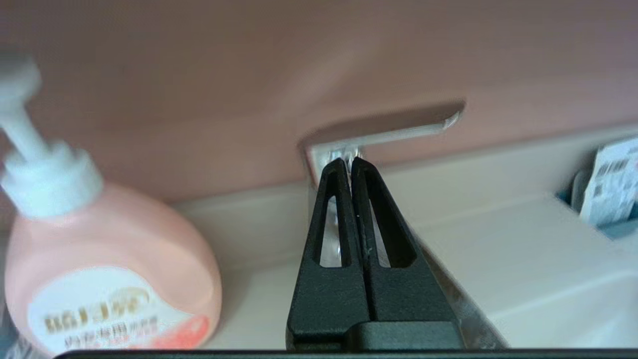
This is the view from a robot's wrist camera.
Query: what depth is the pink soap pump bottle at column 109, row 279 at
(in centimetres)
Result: 17.2 centimetres
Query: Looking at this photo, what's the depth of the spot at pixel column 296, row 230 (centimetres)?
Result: 29.6 centimetres
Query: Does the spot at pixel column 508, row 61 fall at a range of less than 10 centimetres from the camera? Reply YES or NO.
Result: NO
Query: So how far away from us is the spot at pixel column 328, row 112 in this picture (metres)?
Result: 0.254 metres
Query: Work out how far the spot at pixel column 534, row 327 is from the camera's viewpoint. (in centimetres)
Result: 28.9 centimetres
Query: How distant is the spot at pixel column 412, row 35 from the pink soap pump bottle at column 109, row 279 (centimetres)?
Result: 25.0 centimetres
